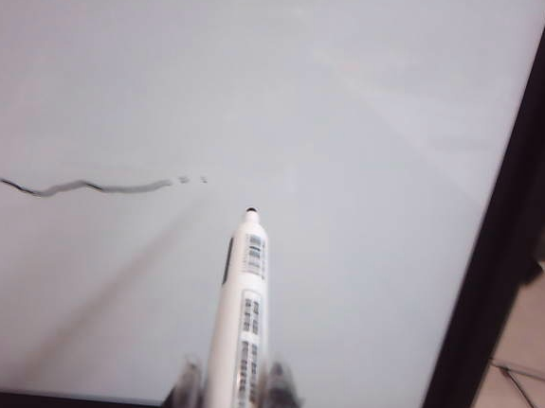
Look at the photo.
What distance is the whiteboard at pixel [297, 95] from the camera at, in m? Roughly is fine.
0.28 m
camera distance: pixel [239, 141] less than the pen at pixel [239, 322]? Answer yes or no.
no
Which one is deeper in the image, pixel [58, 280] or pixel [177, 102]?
pixel [58, 280]
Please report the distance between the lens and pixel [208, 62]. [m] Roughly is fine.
0.27 m
